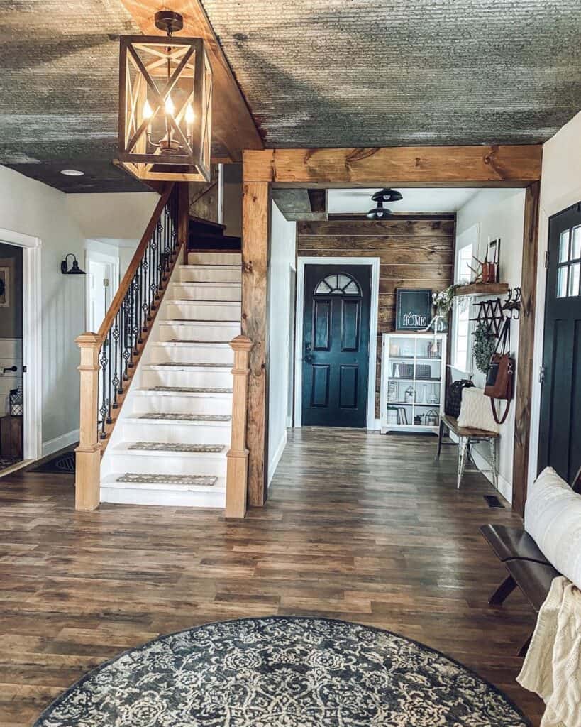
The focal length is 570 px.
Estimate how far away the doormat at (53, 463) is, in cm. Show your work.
Opposite edges: (31, 469), (74, 471)
Physical span ~ 39.1 cm
Apparent span = sqrt((74 - 31)**2 + (471 - 469)**2) = 43 px
Depth = focal length * physical span / apparent span = 570 * 39.1 / 43 = 518.3 cm
